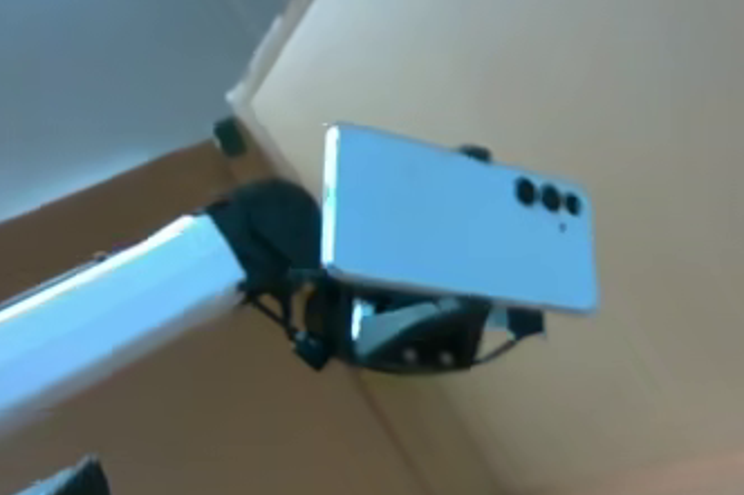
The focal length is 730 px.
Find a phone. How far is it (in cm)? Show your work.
Position in the image: (449, 222)
Edge pixels: (449, 293), (471, 156)
Size in the image = sqrt((471 - 449)^2 + (293 - 156)^2) = 139 px
True size ≈ 6.6 cm
Distance from the camera = focal length * true size / size in the image = 730 * 6.6 / 139 = 34.7 cm
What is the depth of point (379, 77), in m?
0.962
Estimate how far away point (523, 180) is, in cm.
35.3
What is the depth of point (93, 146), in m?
2.563
